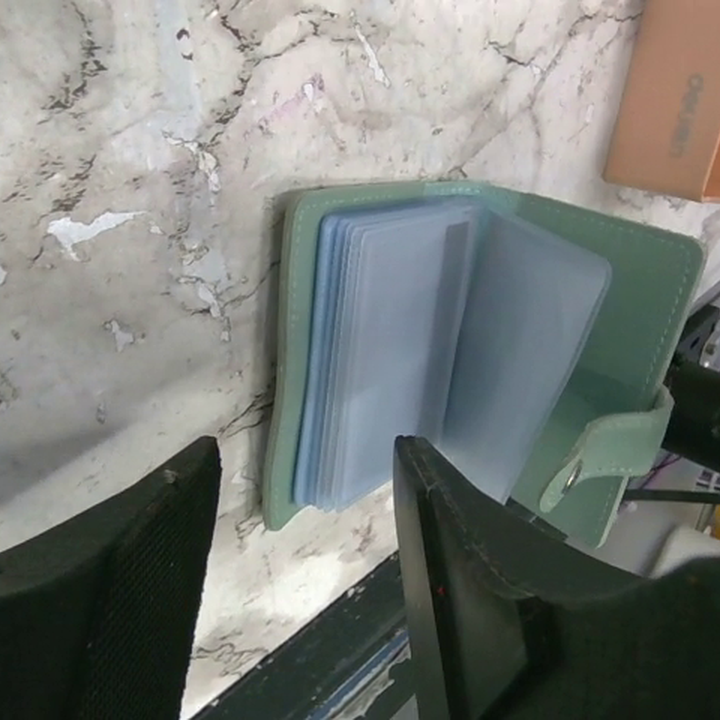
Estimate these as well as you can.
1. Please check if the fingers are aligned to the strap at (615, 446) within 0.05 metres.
no
